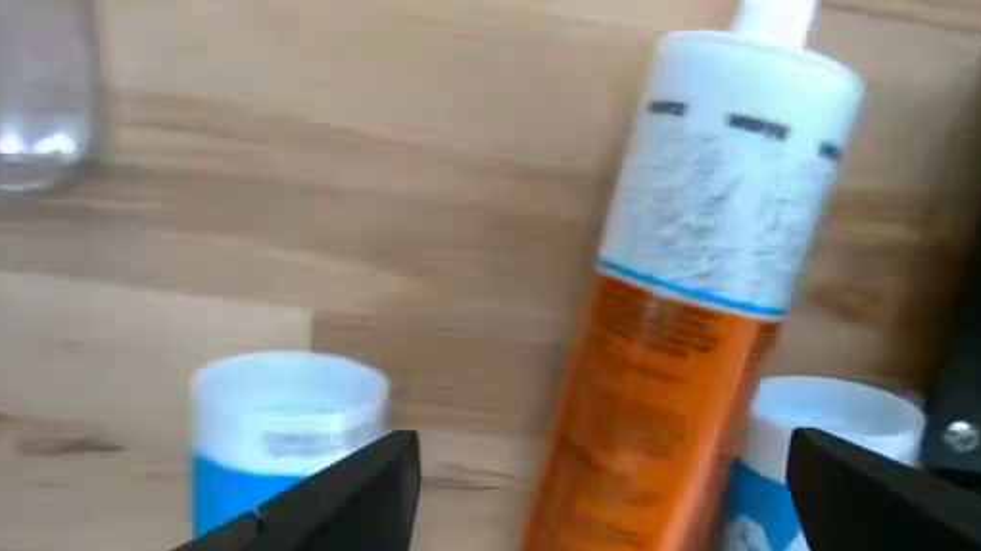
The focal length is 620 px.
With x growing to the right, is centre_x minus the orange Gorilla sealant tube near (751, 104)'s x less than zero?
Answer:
Yes
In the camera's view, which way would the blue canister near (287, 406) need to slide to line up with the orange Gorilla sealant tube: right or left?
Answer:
Right
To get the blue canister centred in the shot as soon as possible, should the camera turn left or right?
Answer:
Left
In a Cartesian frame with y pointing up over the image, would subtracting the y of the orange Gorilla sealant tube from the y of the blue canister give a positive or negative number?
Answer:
Negative
